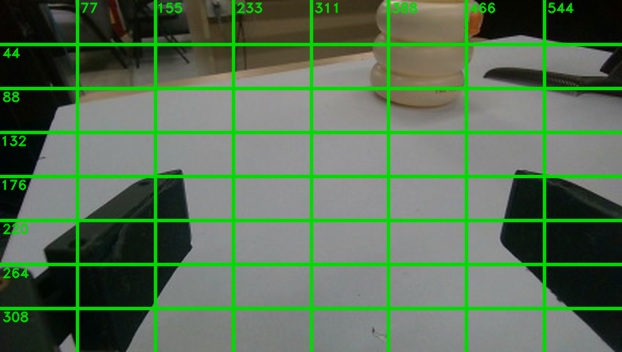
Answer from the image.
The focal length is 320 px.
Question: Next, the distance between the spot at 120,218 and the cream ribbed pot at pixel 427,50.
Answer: 31.1 cm

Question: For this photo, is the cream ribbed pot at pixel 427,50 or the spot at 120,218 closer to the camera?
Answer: the spot at 120,218

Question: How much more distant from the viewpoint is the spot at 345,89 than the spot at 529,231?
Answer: 30.1 cm

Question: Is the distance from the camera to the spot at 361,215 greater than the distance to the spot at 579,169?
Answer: no

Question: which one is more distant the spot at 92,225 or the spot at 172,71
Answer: the spot at 172,71

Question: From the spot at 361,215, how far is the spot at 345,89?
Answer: 22.6 cm

